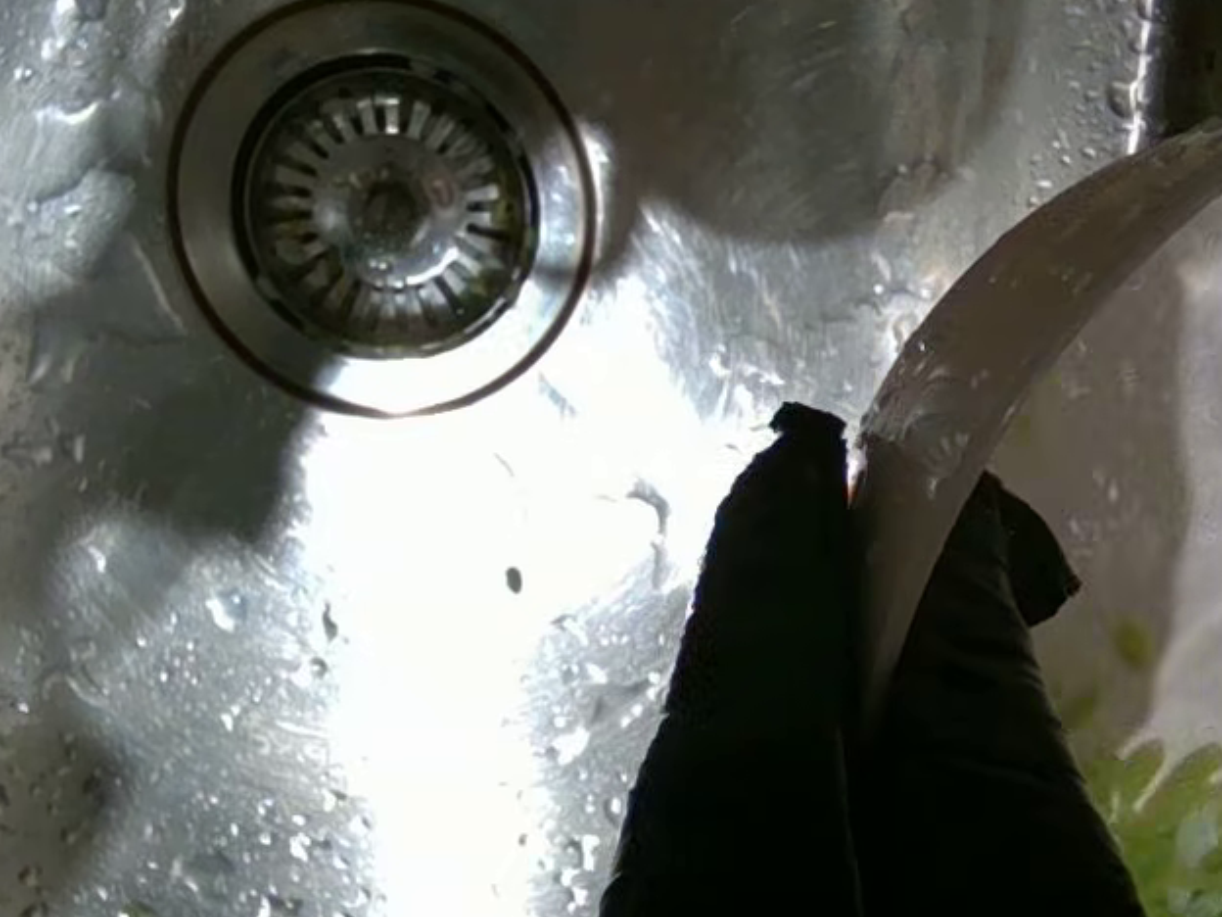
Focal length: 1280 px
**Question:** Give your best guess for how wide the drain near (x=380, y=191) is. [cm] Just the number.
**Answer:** 11.5

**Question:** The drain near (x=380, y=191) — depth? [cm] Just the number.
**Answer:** 36.1

